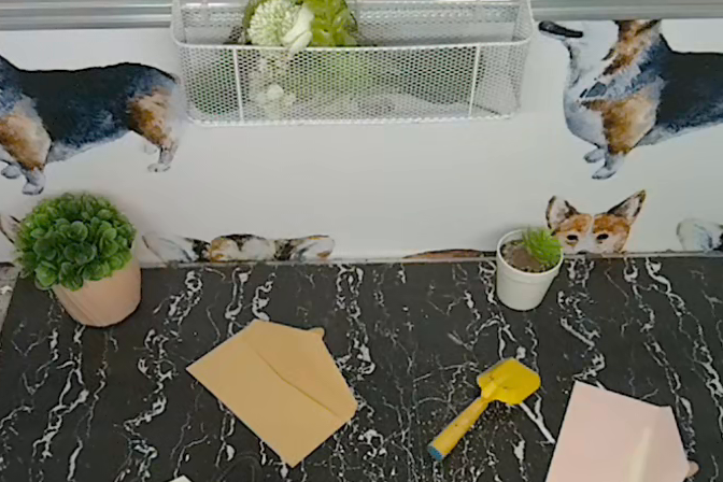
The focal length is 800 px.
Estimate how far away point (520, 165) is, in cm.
115.0
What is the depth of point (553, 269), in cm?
112.4
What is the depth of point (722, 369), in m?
1.116
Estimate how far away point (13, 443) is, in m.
1.040
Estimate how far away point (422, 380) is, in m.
1.102
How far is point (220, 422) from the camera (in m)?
1.064
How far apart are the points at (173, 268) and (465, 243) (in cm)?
46.0
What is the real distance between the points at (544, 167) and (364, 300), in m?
0.324
